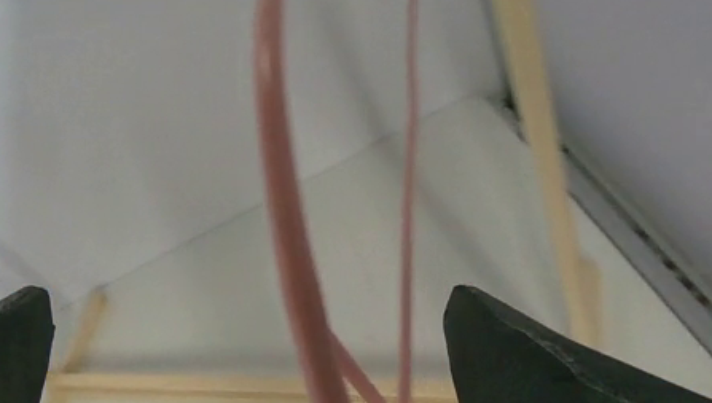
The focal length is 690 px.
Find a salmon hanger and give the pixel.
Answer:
(274, 156)

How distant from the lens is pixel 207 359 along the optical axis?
29.59 inches

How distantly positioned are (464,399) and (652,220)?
0.641 metres

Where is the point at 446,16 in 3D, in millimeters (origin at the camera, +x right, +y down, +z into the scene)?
(99, -208, 803)

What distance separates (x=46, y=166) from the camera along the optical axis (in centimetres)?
74.4

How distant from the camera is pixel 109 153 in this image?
2.504 ft

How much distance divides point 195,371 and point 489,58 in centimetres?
50.9

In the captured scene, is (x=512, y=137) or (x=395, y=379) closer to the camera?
(x=395, y=379)

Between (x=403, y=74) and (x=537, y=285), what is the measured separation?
11.76 inches

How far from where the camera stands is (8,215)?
0.768 m

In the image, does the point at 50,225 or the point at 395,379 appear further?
the point at 50,225

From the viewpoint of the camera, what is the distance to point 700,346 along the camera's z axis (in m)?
0.606

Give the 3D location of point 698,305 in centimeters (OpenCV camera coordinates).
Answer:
(30.2, 9.4, 65.9)

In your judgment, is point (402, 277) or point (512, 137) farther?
point (512, 137)

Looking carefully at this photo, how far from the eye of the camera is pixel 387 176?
2.765 feet

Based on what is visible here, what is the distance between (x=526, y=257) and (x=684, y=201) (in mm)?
145

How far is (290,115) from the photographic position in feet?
2.676

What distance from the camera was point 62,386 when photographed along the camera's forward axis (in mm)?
770
